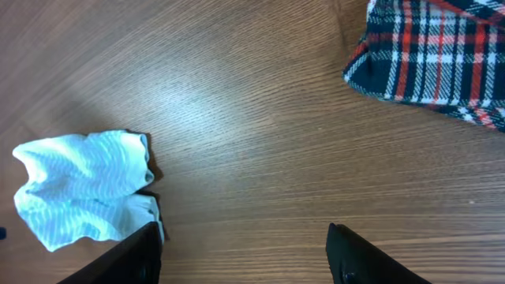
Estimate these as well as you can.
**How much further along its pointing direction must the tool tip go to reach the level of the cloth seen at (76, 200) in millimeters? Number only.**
216

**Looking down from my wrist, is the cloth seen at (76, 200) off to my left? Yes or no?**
yes

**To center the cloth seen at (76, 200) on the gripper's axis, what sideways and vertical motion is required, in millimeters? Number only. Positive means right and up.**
[-246, -153]

